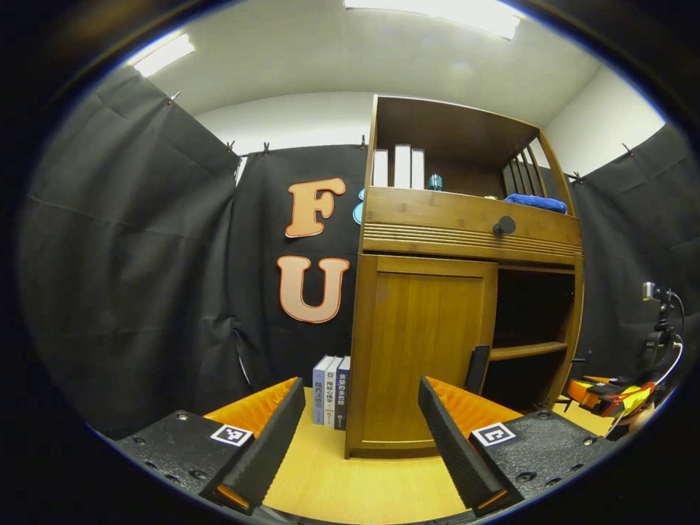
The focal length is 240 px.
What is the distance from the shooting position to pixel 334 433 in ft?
1.767

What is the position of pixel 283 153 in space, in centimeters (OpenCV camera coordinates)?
(-38.0, -68.9, 113.8)

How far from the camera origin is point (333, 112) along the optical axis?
147.8 centimetres

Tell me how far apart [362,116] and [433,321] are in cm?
166.5

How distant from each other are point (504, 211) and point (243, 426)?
55.8cm

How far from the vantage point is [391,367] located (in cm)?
39.8

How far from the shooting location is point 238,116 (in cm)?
165.3

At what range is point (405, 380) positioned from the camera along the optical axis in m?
0.392

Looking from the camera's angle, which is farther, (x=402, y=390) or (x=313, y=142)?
(x=313, y=142)

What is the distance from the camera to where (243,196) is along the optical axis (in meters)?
1.091

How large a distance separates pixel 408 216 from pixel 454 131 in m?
0.542

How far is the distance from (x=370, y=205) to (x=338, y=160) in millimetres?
777

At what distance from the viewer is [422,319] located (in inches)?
15.97

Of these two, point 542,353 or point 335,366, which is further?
point 335,366

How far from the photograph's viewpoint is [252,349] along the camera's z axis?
1002mm

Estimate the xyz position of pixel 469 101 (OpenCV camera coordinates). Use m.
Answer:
(1.052, -1.674, 1.417)

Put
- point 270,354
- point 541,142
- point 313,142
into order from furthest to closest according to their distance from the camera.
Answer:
1. point 313,142
2. point 270,354
3. point 541,142

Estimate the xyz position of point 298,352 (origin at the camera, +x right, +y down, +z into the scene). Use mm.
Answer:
(-241, 467, 982)

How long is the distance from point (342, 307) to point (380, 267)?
1.886 feet

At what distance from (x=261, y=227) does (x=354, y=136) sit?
2.466ft

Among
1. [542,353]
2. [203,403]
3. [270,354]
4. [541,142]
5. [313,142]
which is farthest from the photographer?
[313,142]

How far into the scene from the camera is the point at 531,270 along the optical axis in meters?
0.397
